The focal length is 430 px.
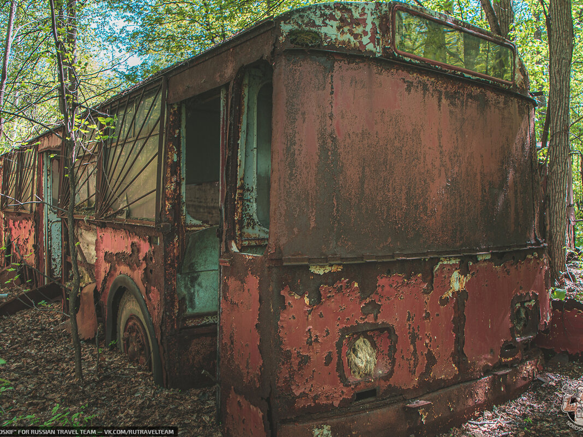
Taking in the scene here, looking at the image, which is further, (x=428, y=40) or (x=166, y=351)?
(x=166, y=351)

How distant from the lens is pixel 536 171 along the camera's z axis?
3833 mm

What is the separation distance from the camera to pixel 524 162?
3.74 m

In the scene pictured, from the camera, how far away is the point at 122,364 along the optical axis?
4.47 metres

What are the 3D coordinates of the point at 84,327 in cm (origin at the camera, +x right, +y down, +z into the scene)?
(-254, 134, 519)

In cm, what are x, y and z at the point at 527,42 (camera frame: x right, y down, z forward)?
(519, -388, 959)

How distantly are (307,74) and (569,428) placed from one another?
9.75ft

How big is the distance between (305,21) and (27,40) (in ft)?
32.1

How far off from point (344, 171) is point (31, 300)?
5574 millimetres

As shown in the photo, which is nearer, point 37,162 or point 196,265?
point 196,265

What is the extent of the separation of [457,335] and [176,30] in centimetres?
1028

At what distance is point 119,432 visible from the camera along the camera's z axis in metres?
3.16

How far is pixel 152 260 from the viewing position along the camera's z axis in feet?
12.9

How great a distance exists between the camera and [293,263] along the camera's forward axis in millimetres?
2544

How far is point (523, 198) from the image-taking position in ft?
12.1

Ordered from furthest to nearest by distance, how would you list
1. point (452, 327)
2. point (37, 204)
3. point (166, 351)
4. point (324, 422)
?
point (37, 204), point (166, 351), point (452, 327), point (324, 422)

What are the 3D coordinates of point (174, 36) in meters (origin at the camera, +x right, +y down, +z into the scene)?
(-2.92, -4.56, 10.62)

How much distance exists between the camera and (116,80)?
1291 cm

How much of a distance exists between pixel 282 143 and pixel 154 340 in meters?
2.37

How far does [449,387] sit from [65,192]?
608 cm

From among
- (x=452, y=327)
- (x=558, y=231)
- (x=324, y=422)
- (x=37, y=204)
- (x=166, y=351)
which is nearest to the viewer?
(x=324, y=422)

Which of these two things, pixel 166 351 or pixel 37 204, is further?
pixel 37 204

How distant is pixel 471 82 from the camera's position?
330 centimetres
